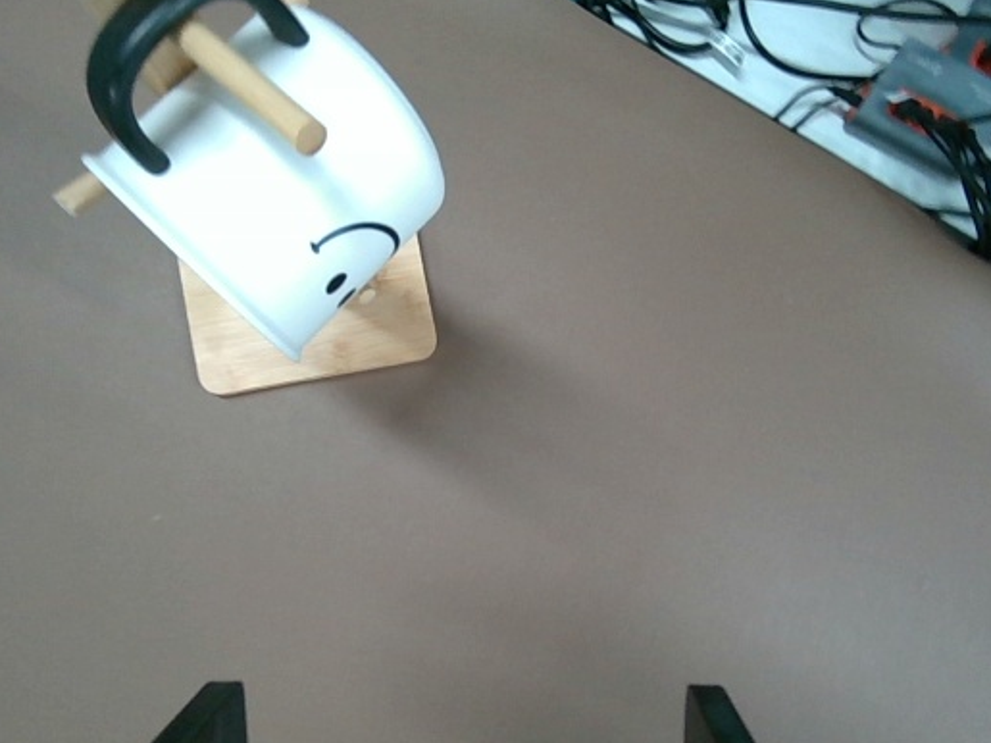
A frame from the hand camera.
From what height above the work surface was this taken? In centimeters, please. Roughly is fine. The camera is at 52cm.
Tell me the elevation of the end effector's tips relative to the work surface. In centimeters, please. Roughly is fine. The tips are 35cm up.
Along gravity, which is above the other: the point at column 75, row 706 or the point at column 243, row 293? The point at column 243, row 293 is higher.
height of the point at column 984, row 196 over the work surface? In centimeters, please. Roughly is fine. It's 6cm up.
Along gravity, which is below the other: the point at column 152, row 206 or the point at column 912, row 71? The point at column 912, row 71 is lower.
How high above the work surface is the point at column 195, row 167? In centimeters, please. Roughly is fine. It's 29cm up.
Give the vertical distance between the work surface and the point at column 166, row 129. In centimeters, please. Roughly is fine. Its height is 28cm.
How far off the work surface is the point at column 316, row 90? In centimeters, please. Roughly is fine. It's 29cm up.
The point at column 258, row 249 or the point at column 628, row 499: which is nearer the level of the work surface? It's the point at column 628, row 499.
